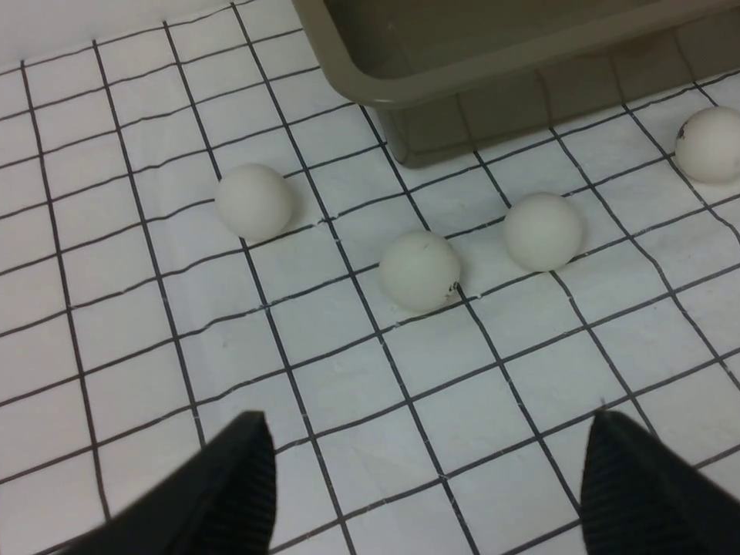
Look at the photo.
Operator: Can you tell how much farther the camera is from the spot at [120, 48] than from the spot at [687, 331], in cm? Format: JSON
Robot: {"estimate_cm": 14.8}
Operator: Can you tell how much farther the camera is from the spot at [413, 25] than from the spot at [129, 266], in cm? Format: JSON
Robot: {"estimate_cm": 7.6}
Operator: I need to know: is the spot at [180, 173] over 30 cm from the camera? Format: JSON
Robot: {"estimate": true}
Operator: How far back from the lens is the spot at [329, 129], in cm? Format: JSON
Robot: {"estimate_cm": 42.9}
